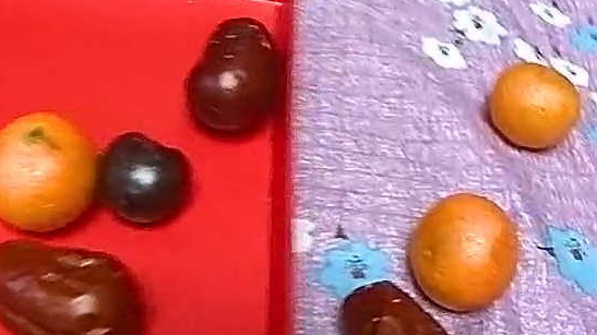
**Question:** If the gripper fingers can only open to 1 centimeter, is the dark red fruit seen at (236, 79) too wide to fit between them? Reply YES or NO.
**Answer:** YES

**Question:** Which way across the photo must the dark plum be dragged so that it reaches the orange seen at (465, 251)? Answer right or left.
**Answer:** right

**Question:** The orange seen at (465, 251): which way does the dark red fruit seen at (236, 79) have to move to get there, right or left?
**Answer:** right

